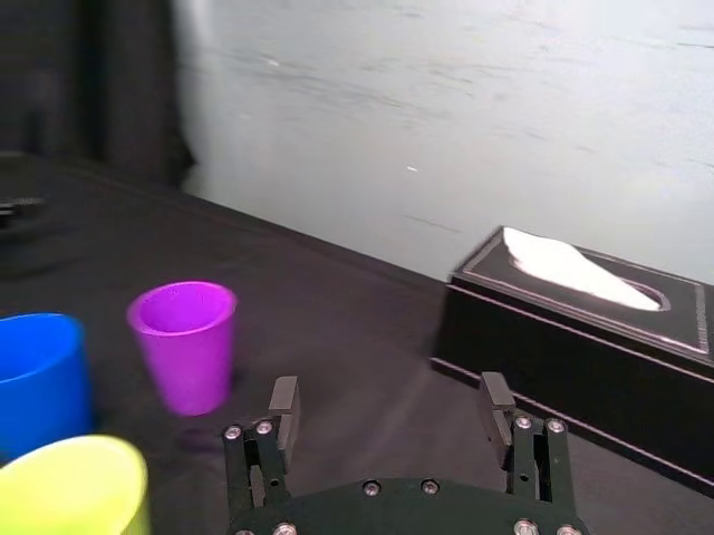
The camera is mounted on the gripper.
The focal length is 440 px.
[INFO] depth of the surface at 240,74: 88.9 cm
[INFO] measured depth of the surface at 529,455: 14.4 cm
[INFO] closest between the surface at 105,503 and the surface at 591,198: The surface at 105,503
